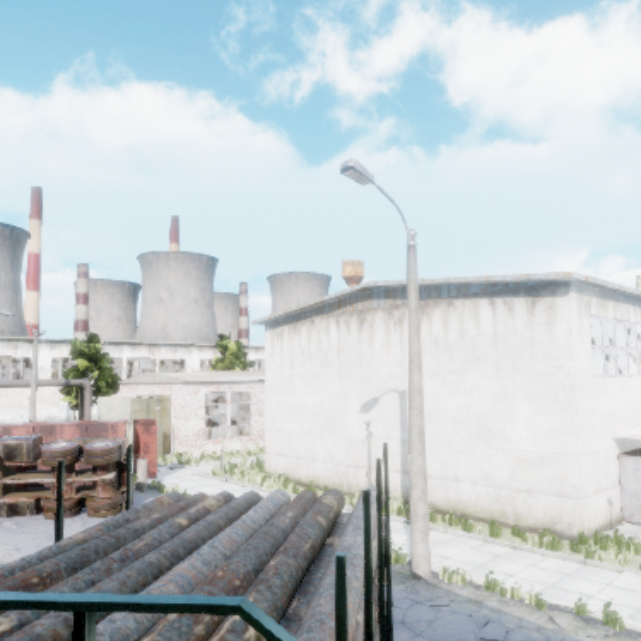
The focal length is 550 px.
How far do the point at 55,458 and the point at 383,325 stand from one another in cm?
1347

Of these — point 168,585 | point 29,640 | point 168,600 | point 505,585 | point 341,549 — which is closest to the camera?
point 168,600

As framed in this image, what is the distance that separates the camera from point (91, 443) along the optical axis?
71.7ft

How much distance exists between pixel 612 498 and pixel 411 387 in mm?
9042

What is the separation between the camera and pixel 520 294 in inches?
704

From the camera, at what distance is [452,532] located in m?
17.3

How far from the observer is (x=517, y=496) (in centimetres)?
1753

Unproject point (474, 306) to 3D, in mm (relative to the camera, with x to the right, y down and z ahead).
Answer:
(5578, -484, 19235)

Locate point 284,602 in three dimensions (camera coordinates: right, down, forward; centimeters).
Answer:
(-23, 197, 383)

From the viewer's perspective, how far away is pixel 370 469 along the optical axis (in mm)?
21628

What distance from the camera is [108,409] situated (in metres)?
42.8

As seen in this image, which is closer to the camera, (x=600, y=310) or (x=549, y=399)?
(x=549, y=399)

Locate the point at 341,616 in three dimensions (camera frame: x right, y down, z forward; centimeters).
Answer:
(10, 133, 246)

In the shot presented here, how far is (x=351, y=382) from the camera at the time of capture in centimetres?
2384

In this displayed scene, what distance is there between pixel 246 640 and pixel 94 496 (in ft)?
69.4

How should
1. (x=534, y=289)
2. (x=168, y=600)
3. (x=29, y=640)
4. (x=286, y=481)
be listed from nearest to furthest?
(x=168, y=600) → (x=29, y=640) → (x=534, y=289) → (x=286, y=481)

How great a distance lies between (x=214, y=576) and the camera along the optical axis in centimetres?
393

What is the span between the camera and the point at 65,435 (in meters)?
27.1

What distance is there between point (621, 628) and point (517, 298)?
10.3 metres

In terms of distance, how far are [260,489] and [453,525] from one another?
33.6 feet

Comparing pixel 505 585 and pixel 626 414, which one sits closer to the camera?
pixel 505 585

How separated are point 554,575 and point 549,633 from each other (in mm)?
3350

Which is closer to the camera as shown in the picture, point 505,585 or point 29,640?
point 29,640
